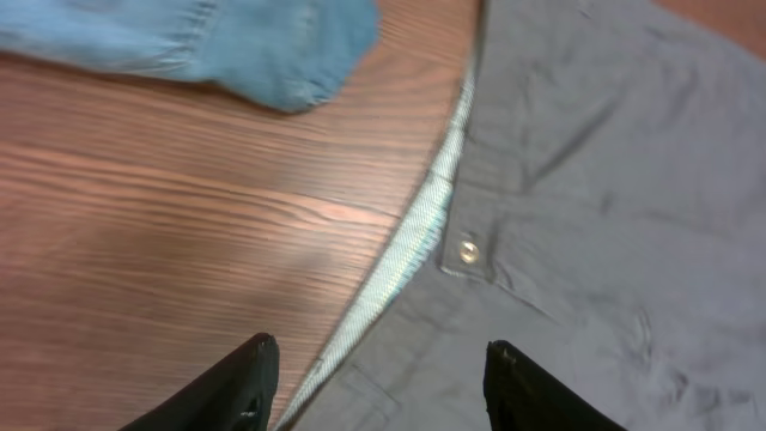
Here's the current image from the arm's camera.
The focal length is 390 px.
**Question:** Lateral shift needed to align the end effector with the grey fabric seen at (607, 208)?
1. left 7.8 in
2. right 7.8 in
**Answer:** 2.

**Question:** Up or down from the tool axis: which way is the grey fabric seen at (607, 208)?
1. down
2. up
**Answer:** 1.

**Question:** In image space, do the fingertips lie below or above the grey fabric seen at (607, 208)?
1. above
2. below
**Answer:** 2.

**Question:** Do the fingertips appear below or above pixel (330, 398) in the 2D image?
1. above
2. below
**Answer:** 1.

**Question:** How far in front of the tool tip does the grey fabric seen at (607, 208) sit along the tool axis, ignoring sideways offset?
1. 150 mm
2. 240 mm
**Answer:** 2.

